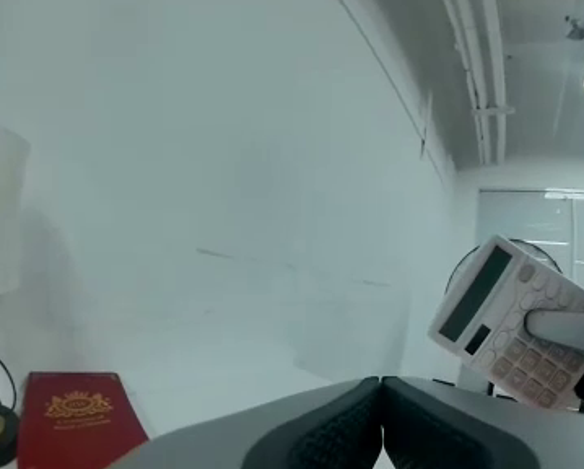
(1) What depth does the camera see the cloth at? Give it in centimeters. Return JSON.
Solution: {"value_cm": null}
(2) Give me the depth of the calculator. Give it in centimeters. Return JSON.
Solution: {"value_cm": 14.5}
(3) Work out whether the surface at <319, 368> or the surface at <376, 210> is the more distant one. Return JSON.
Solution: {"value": "surface at <376, 210>"}
